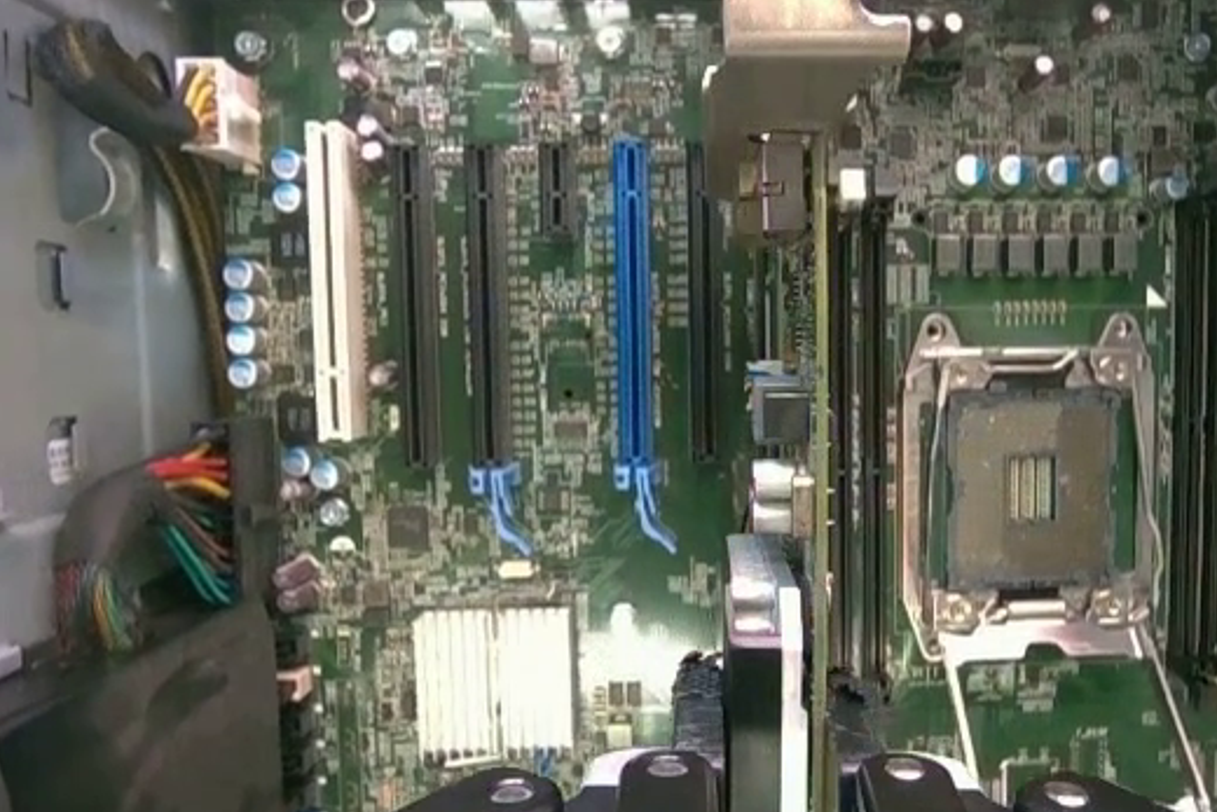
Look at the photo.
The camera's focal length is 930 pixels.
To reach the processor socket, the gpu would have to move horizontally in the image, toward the right.
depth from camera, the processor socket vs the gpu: farther
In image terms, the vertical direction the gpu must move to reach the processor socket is up.
